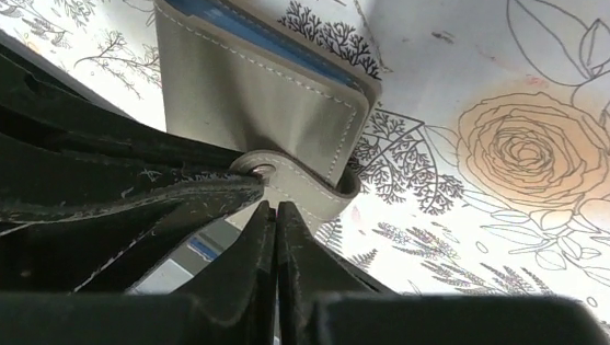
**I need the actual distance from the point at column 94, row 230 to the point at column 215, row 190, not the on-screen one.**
Around 3.7 centimeters.

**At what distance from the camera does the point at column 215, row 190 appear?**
About 14.7 centimeters from the camera.

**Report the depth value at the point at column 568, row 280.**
It's 15.0 centimeters away.

